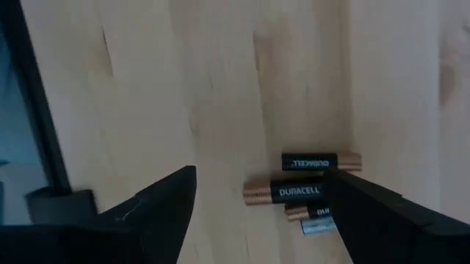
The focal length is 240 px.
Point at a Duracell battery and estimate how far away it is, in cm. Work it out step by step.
Pixel: (345, 160)
Edge pixels: (282, 162), (361, 161)
Size in pixels = √((361 − 282)² + (162 − 161)²) = 79 px
Physical size ≈ 4.3 cm
Distance = focal length × physical size ÷ size in pixels = 240 × 4.3 ÷ 79 = 13.1 cm
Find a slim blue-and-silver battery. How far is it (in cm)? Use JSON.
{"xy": [322, 224], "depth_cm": 14.1}
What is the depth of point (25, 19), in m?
0.15
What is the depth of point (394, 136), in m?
0.13
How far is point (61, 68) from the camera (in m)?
0.16
